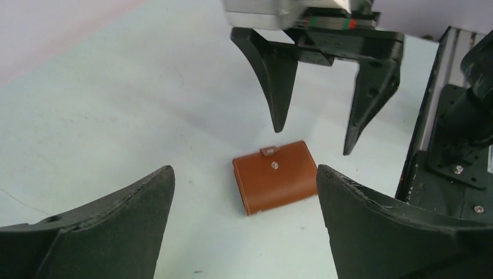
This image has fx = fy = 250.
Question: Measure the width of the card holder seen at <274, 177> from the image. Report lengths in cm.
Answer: 10.4 centimeters

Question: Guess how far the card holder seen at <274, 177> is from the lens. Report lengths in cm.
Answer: 32.0 centimeters

